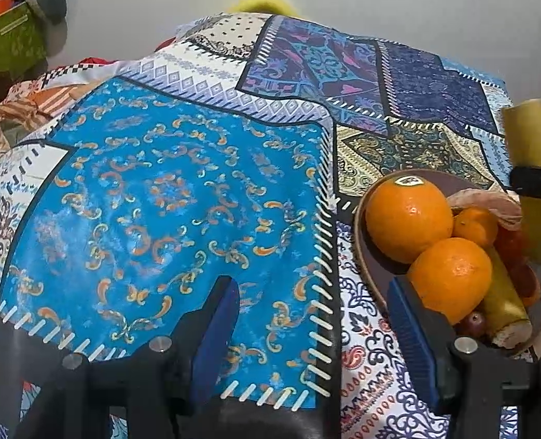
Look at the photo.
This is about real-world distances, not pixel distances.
Operator: how far away is the spot at x=267, y=399 from the spot at x=363, y=434
Robot: 6 cm
Operator: The spot at x=247, y=258 vs the spot at x=347, y=167, which is nearer the lens?
Robot: The spot at x=247, y=258
Operator: How far does the camera sit from the spot at x=216, y=223?
Robot: 22 cm
Operator: Can you tell how far the spot at x=267, y=399 is from the camera?
Robot: 16 cm
Operator: Is distance camera to the spot at x=363, y=434 smaller than 30 cm? (yes/no)
Robot: Yes
Operator: Judging from the image, how far is the spot at x=347, y=167 from the spot at x=216, y=223?
Robot: 15 cm
Operator: What is the true 3D distance from the spot at x=468, y=36 to the spot at x=247, y=258?
Robot: 151 cm
Operator: Where along the depth axis is the spot at x=443, y=19, counting from the camera?
Robot: 103 cm
